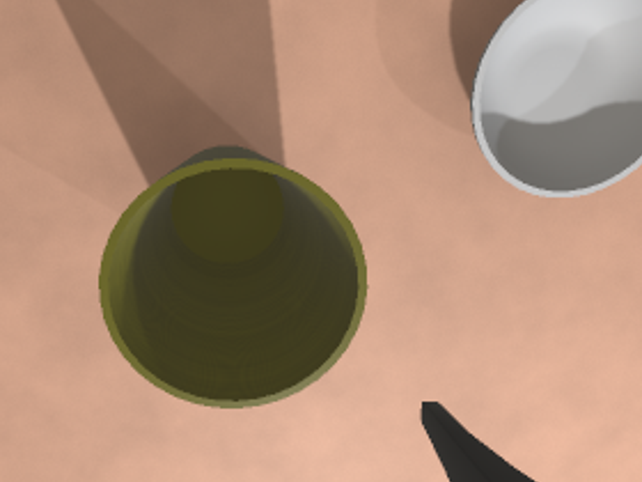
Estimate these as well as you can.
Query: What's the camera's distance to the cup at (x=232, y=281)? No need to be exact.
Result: approximately 29 centimeters
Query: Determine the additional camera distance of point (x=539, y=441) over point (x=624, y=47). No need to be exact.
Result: approximately 7 centimeters
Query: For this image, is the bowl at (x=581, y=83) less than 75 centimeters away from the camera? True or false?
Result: true
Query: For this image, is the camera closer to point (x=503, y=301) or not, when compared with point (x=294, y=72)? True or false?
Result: false
